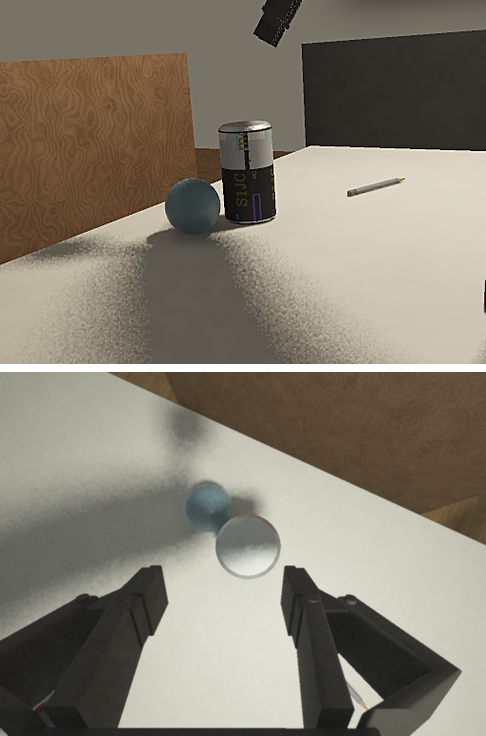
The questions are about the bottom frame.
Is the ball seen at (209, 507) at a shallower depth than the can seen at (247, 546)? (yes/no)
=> no
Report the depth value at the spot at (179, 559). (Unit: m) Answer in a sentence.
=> The distance between the lens and the spot at (179, 559) is 0.342 metres.
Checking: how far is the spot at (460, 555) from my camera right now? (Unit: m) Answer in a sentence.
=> The spot at (460, 555) has a depth from the camera of 0.328 metres.
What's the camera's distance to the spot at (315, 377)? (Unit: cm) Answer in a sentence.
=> Measured from the camera, the spot at (315, 377) is 58.0 centimetres away.
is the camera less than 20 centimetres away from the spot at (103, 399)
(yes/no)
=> no
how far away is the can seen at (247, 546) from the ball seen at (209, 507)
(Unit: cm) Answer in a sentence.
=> The real-world distance between the ball seen at (209, 507) and the can seen at (247, 546) is approximately 9.3 centimetres.
